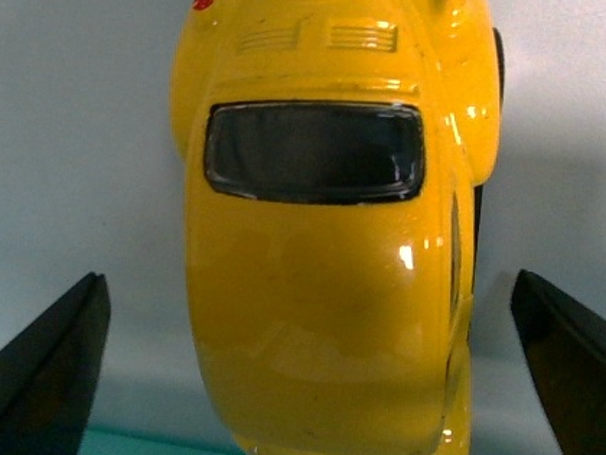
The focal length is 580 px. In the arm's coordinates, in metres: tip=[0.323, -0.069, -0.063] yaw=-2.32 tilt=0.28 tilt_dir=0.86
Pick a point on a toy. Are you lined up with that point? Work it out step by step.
Toy: at (329, 236)
Spot straight below the gripper: (299, 277)
Error right in the image ≈ 0.007 m
Error up in the image ≈ 0.028 m
Image right, in the arm's axes = (cos(yaw), sin(yaw)) = (cos(-2.32), sin(-2.32)) = (-0.681, -0.732)
Image up, in the arm's axes = (-sin(yaw), cos(yaw)) = (0.732, -0.681)
Move = error right × image right + error up × image up = 0.007 × (-0.681, -0.732) + 0.028 × (0.732, -0.681) = (0.016, -0.024) m
New position = tip + move = (0.323, -0.069) + (0.016, -0.024) = (0.339, -0.093) m
Length of the move = √(0.016² + (-0.024)²) = 0.029 m
Lined up (within 0.02 m)? 0.029 ≥ 0.02, so no
